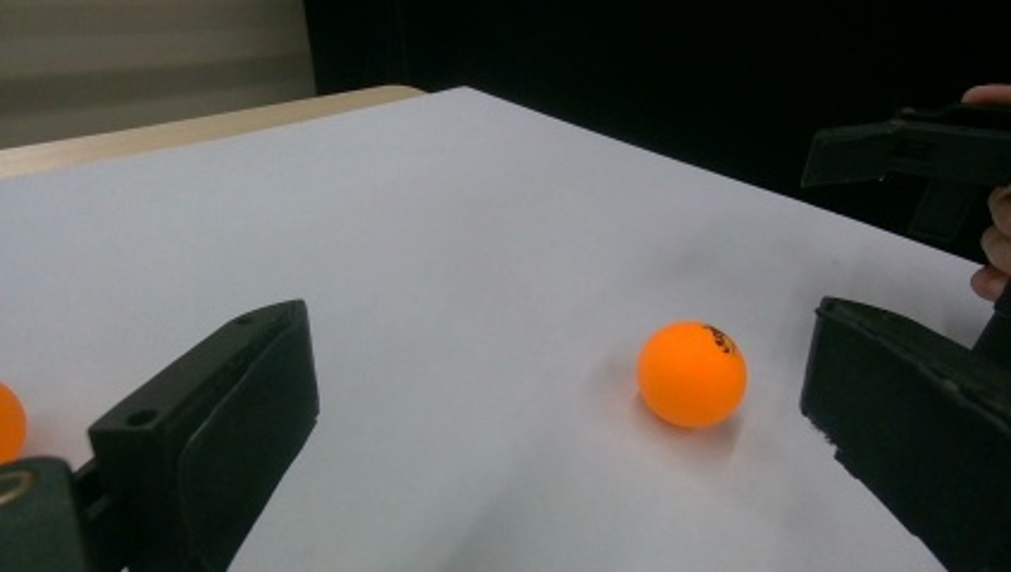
(1) how wide is the orange ping-pong ball at (692, 370), more than 5.6 centimeters? (Y/N)
Solution: N.
(2) Guess how far the orange ping-pong ball at (692, 370) is from the lens. I need it in cm. Roughly is fine.
Solution: 18 centimeters.
